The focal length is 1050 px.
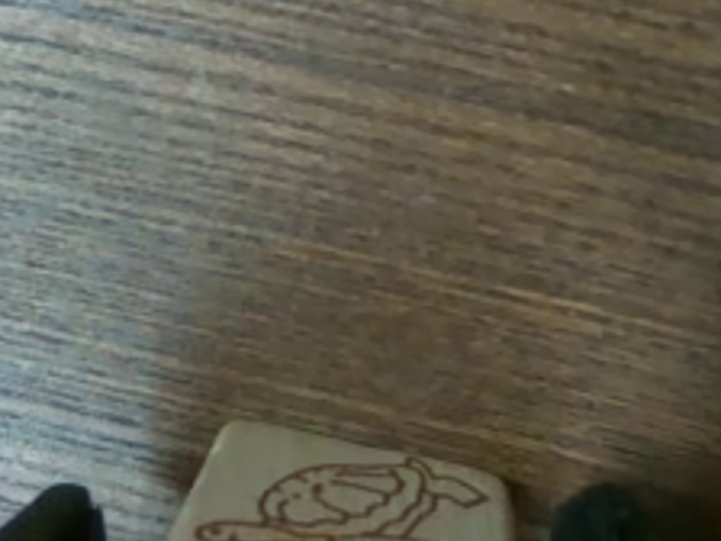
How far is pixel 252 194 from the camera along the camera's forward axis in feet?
0.338

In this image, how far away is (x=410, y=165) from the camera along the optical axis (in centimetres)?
10.1

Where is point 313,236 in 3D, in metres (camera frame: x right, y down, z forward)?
(-0.005, -0.004, 0.104)

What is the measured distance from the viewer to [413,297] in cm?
10.4

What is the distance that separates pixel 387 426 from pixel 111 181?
3.7 cm

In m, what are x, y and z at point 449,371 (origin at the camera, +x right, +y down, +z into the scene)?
(0.009, 0.010, 0.106)

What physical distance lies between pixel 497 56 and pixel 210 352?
0.041 meters

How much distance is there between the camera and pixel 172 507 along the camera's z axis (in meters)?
0.112

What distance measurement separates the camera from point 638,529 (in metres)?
0.084

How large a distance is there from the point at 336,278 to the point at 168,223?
0.058 ft

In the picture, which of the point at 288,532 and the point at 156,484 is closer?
the point at 288,532

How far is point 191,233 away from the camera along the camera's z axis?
0.343 feet

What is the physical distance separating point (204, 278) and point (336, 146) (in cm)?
1.9

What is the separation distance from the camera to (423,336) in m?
0.105

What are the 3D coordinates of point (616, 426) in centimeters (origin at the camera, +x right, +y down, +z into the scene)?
(2.5, 1.5, 10.6)

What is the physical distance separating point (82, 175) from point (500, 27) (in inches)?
1.72

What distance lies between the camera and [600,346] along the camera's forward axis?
0.104 meters

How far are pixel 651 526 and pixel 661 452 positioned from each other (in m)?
0.023

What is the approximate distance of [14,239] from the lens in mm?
106
